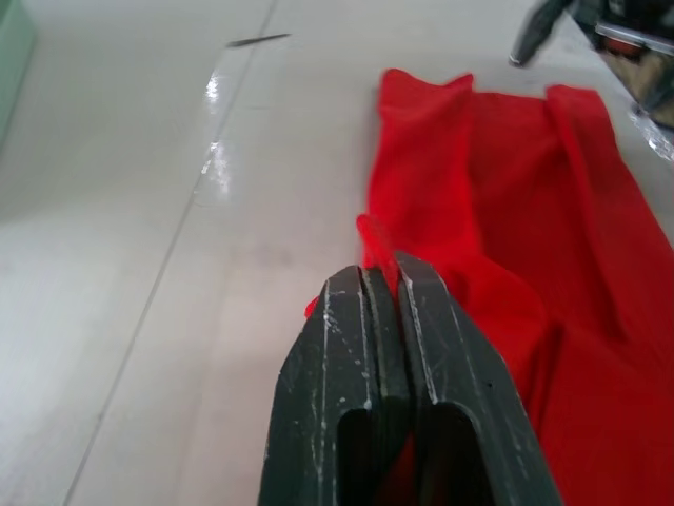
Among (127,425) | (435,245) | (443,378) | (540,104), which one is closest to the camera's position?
(443,378)

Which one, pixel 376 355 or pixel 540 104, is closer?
pixel 376 355

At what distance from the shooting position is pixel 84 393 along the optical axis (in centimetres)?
14.9

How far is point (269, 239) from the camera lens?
0.655 feet

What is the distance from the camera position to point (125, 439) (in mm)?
141

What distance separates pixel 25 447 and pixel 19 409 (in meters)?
0.015

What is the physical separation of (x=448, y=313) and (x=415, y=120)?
20.9cm

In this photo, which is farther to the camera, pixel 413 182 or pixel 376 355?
pixel 413 182

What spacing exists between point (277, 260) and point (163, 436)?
0.278 ft

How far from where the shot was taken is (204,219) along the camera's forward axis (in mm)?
207

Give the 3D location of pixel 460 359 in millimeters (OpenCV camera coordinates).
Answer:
(18, 16, 60)

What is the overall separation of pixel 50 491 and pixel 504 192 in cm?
23.7

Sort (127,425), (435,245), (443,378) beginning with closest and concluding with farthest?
(443,378)
(127,425)
(435,245)

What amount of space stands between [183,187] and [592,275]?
21.2cm

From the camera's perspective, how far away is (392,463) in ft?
0.197

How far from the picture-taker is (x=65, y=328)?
166 millimetres

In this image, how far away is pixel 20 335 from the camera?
162mm

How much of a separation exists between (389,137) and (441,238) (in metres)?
0.075

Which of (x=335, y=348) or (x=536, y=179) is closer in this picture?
(x=335, y=348)

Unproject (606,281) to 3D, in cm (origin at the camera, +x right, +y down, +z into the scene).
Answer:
(12.6, 1.4, 19.3)

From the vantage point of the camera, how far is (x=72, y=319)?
0.553 ft

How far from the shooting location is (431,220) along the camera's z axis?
20.9 cm

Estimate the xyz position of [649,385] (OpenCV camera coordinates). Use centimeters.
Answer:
(11.7, 5.0, 15.3)
